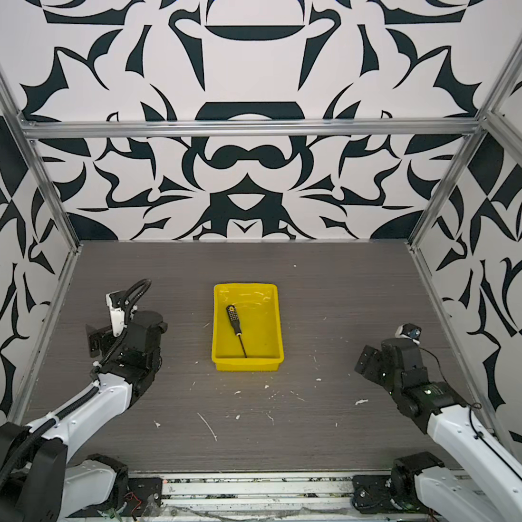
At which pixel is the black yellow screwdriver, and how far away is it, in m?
(232, 312), 1.018 m
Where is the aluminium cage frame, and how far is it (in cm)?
(489, 125), 89.8 cm
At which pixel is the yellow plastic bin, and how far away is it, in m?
(257, 305), 1.070 m
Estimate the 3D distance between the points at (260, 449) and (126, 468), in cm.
29.7
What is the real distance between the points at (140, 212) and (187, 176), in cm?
21.3
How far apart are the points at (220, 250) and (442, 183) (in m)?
0.720
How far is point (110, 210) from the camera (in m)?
1.186
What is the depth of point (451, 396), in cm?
58.9
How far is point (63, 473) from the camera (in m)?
0.540
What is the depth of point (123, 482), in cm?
66.9
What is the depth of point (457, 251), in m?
1.061
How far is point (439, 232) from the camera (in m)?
1.151
